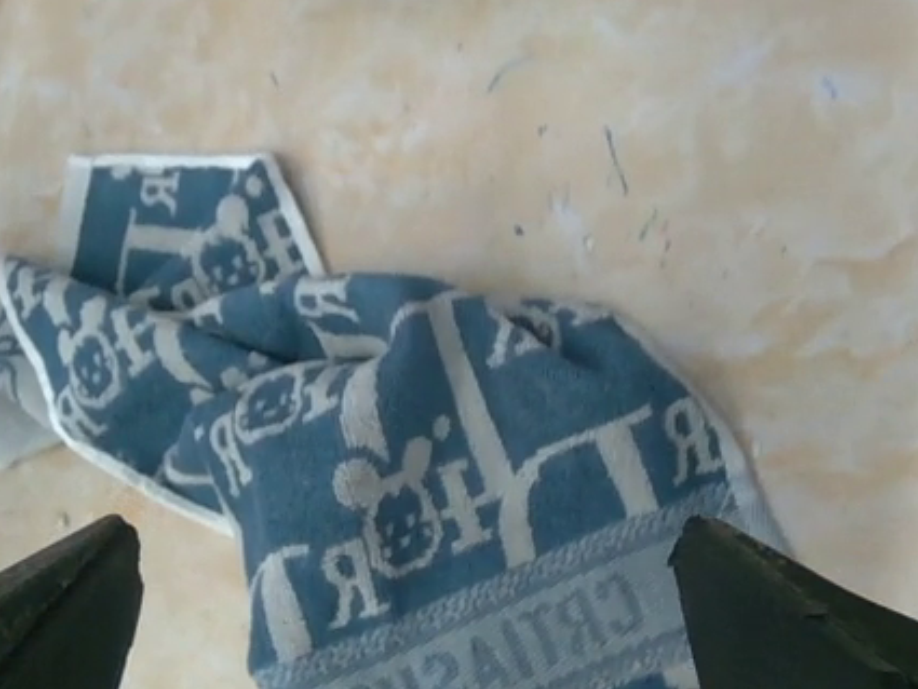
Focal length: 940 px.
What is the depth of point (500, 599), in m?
0.267
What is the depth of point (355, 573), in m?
0.255
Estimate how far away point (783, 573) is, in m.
0.114
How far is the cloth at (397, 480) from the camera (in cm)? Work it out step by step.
True size ≈ 14.1 cm
Opposite edges: (251, 670), (537, 299)
Size in pixels = √((537 − 251)² + (670 − 299)²) = 468 px
Distance from the camera = focal length × true size / size in pixels = 940 × 14.1 / 468 = 28.3 cm
